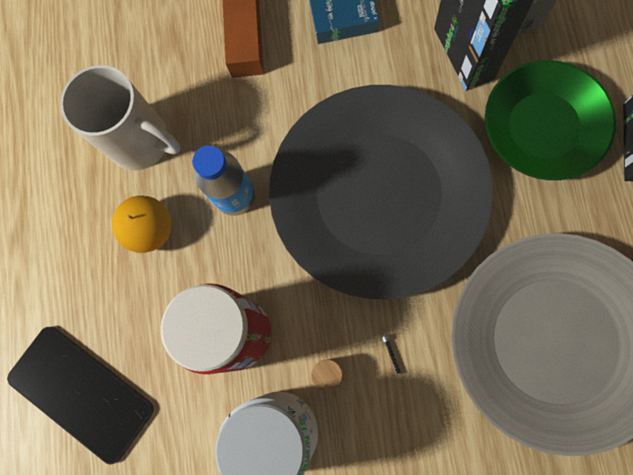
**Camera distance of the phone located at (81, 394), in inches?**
25

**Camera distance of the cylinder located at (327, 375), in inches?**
23

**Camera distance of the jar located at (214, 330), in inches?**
20

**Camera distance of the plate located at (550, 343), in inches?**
24

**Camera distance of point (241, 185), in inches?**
24

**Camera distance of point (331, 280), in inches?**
25

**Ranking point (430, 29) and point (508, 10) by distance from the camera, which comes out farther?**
point (430, 29)

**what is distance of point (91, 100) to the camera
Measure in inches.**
25

